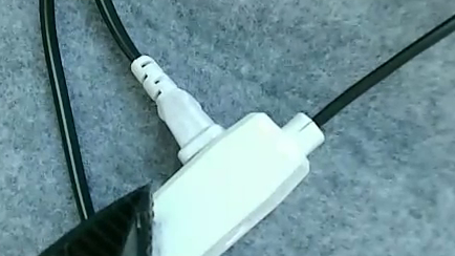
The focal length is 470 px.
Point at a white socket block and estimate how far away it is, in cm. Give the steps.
Pixel: (228, 188)
Opposite edges: (196, 156), (255, 223)
Apparent size = √((255 − 196)² + (223 − 156)²) = 89 px
True size ≈ 2.5 cm
Depth = focal length × true size / apparent size = 470 × 2.5 / 89 = 13.2 cm
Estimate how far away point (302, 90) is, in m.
0.162
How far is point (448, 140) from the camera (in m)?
0.150
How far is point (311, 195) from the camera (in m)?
0.158
